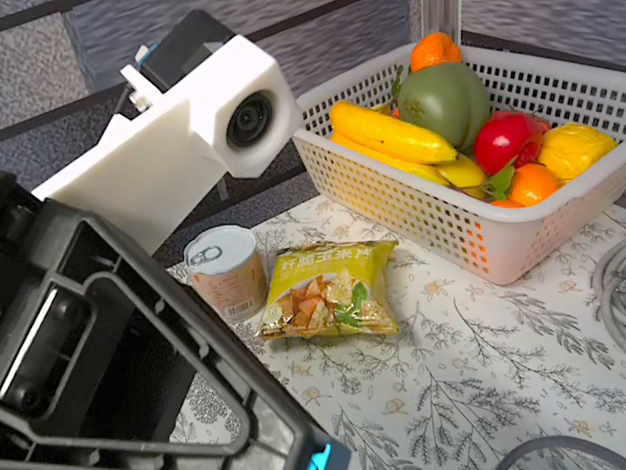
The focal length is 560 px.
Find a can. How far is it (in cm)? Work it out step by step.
Pixel: (223, 255)
Edges: (211, 229), (246, 315)
Apparent span = √((246 − 211)² + (315 − 229)²) = 93 px
Physical span ≈ 9.1 cm
Distance from the camera = focal length × physical span ÷ apparent span = 560 × 9.1 ÷ 93 = 54.8 cm
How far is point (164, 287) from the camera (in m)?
0.147
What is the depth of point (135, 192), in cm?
19.2
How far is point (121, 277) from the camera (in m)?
0.150
